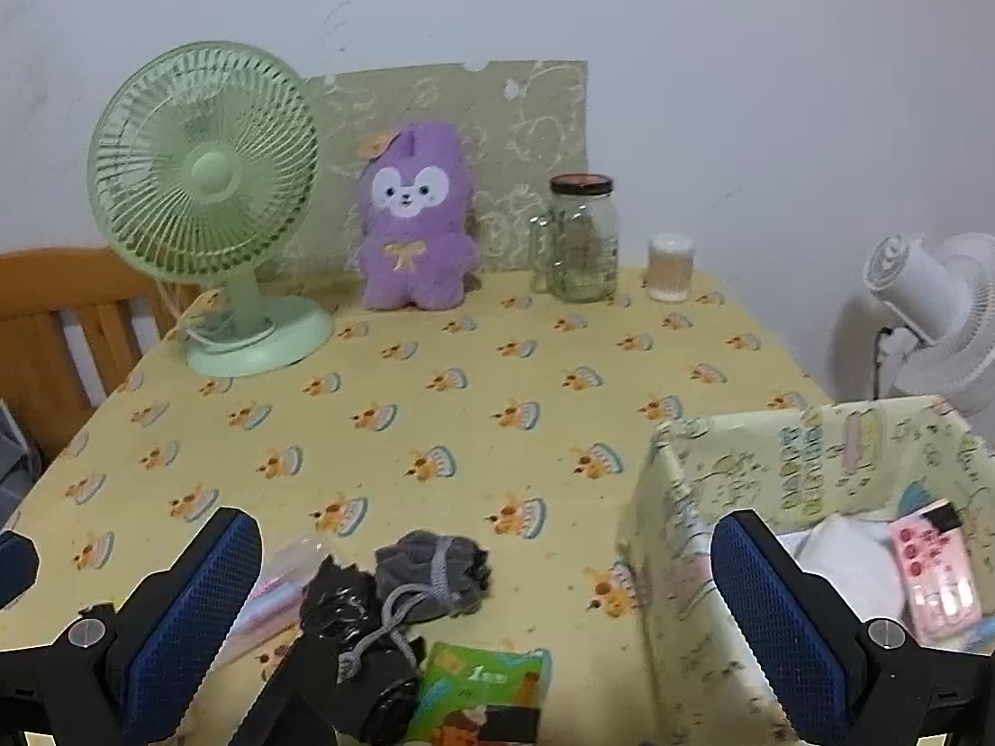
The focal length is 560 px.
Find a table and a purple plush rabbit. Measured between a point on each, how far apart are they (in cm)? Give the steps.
Table: pixel (454, 424), depth ~ 43.4 cm
Purple plush rabbit: pixel (411, 223), depth ~ 59.9 cm
Difference across the image ~ 20.8 cm
Depth difference = 59.9 - 43.4 = 16.5 cm
Total distance = sqrt(difference across the image**2 + depth difference**2) = sqrt(20.8**2 + 16.5**2) = 26.5 cm
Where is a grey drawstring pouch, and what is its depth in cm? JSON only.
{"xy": [434, 570], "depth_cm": 26.1}
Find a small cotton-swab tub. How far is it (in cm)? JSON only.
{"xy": [672, 267], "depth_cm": 61.1}
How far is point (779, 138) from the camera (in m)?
0.645
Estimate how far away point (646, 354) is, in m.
0.515
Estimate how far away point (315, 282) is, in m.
0.719
